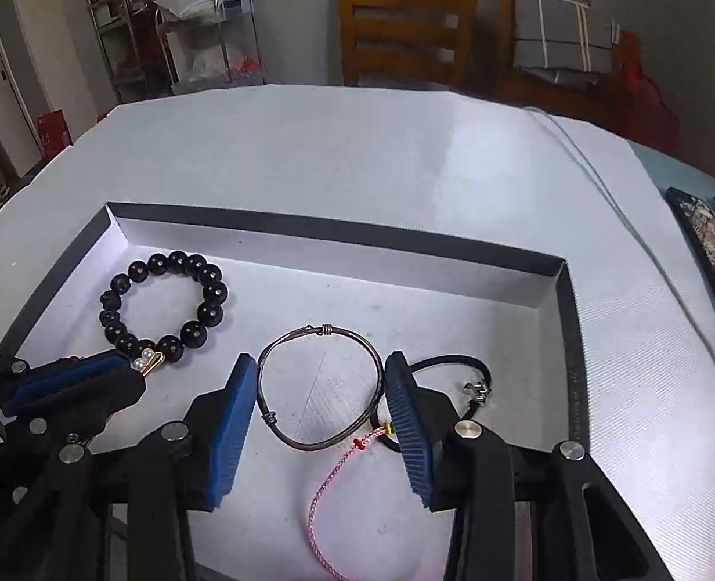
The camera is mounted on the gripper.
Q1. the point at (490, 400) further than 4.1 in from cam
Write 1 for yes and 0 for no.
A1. 1

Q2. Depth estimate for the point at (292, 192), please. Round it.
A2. It's 0.26 m away.

